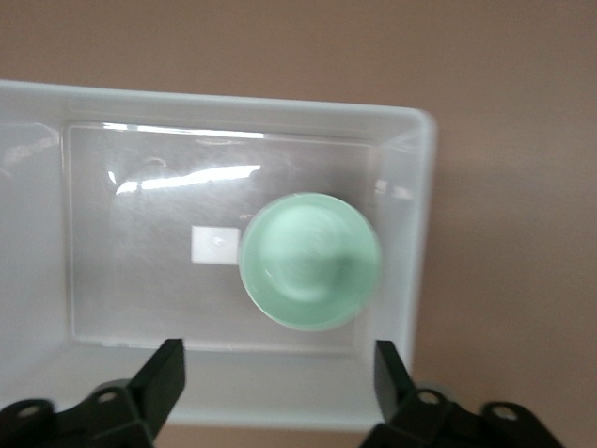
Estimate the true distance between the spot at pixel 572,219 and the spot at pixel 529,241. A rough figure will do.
0.05 m
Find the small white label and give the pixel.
215,246
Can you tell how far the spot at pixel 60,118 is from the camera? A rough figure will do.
0.32 m
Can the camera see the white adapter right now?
no
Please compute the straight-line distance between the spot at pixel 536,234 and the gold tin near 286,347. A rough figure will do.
not found
